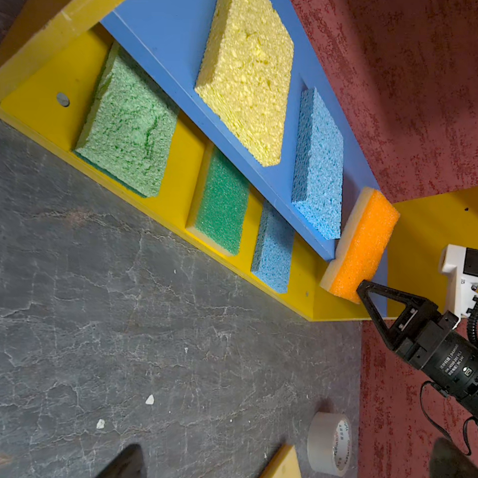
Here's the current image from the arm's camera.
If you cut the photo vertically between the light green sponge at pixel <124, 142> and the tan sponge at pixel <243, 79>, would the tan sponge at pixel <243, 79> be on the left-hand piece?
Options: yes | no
no
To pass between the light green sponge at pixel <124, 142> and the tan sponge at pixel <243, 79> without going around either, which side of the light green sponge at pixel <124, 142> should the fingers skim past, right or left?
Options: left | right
right
